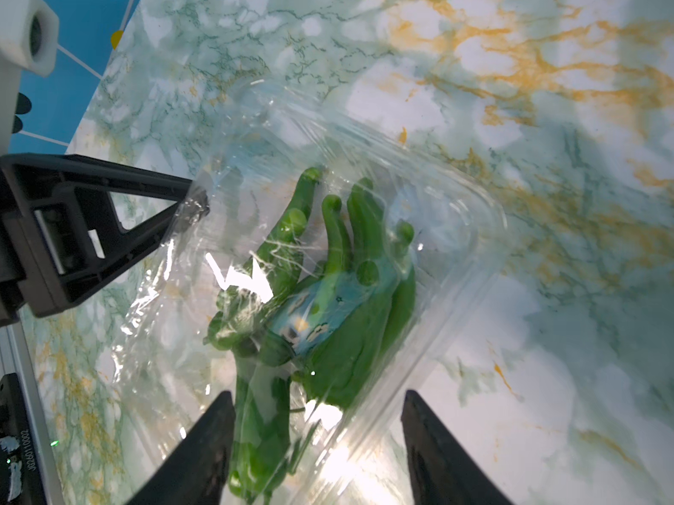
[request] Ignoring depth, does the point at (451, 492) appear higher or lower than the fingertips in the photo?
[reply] lower
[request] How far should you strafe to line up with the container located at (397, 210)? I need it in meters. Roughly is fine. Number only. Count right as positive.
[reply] 0.05
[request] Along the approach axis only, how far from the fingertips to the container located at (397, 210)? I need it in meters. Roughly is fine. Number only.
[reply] 0.09
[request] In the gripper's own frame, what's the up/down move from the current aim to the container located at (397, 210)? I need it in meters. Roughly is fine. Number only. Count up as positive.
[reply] 0.03
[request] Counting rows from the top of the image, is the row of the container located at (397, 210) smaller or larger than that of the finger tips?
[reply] smaller
